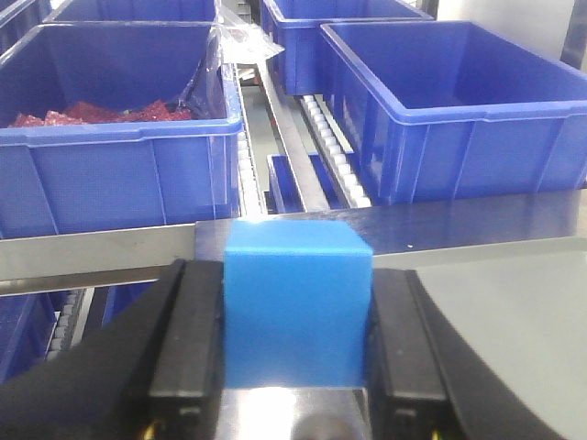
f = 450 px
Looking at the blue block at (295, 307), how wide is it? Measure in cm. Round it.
3cm wide.
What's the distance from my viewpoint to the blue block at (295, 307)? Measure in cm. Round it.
Its depth is about 10cm.
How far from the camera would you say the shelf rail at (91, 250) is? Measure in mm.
The shelf rail at (91, 250) sits about 599mm away.
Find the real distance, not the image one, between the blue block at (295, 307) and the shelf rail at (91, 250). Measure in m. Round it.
My estimate is 0.56m.
